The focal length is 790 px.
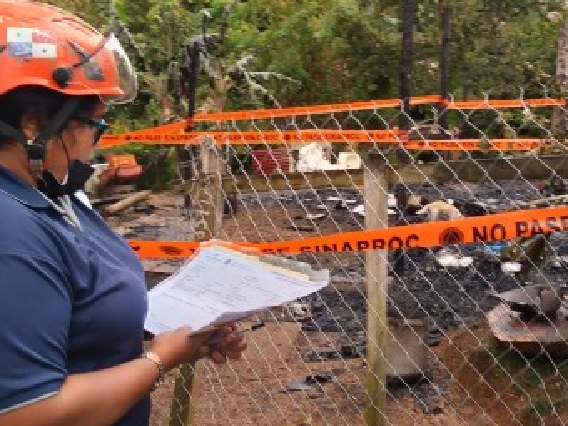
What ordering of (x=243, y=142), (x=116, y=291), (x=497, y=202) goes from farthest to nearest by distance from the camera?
1. (x=497, y=202)
2. (x=243, y=142)
3. (x=116, y=291)

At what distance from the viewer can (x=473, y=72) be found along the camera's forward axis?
464 inches

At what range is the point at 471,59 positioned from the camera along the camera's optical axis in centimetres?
1183

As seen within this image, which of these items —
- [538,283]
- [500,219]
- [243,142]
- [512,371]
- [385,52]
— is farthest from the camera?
[385,52]

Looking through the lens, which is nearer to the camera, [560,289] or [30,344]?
[30,344]

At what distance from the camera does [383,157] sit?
2691 mm

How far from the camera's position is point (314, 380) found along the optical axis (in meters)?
4.56

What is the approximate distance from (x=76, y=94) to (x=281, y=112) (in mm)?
4301

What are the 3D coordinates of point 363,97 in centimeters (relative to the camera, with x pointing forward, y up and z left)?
(1236, 180, -124)

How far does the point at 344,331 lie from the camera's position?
5.29 metres

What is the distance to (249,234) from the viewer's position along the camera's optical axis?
879 centimetres

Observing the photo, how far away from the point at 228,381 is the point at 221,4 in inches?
442

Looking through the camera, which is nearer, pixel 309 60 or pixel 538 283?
pixel 538 283

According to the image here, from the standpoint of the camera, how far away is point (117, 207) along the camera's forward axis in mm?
10332

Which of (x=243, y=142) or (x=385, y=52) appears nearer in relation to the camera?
(x=243, y=142)

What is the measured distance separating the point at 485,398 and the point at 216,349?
2693 millimetres

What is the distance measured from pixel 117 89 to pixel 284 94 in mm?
11522

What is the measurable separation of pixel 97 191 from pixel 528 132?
580cm

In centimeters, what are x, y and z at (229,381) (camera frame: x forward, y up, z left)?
(467, -100, 32)

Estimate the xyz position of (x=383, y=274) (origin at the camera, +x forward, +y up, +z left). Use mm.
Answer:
(2845, -225, -361)

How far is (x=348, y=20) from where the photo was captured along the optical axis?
11.9 m

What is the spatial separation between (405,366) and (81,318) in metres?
3.23

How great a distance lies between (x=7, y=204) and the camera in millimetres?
1310
